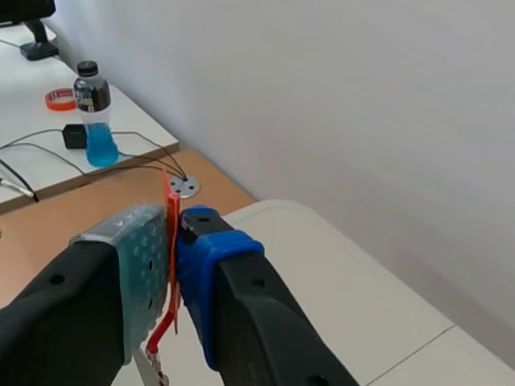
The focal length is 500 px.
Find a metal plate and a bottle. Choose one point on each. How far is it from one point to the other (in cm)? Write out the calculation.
Metal plate: at (192, 180), depth ~ 105.6 cm
Bottle: at (92, 95), depth ~ 97.6 cm
Difference across the image ~ 25.0 cm
Depth difference = 105.6 - 97.6 = 8.0 cm
Total distance = sqrt(difference across the image**2 + depth difference**2) = sqrt(25.0**2 + 8.0**2) = 26.2 cm
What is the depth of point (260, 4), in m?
0.80
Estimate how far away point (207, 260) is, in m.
0.10
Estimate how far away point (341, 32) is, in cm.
67.7
